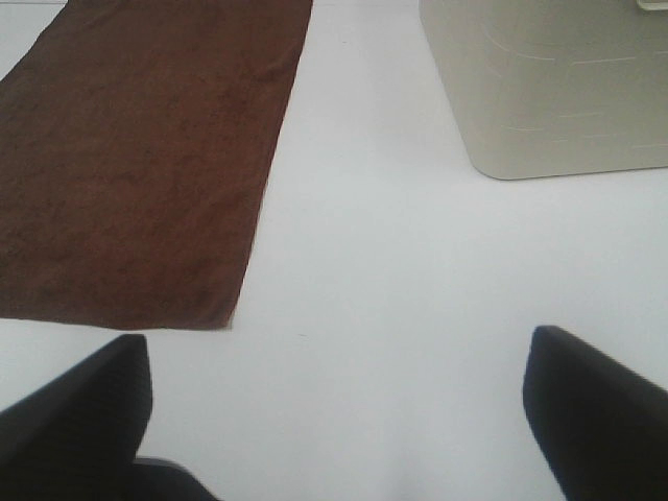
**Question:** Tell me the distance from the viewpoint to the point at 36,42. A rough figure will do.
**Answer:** roughly 25 in

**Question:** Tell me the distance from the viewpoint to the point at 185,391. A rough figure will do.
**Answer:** roughly 14 in

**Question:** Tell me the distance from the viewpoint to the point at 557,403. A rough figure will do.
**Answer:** roughly 4 in

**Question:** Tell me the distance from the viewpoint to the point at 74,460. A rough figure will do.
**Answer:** roughly 3 in

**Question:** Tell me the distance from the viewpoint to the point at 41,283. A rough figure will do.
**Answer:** roughly 16 in

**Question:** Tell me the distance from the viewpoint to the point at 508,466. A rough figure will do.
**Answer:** roughly 13 in

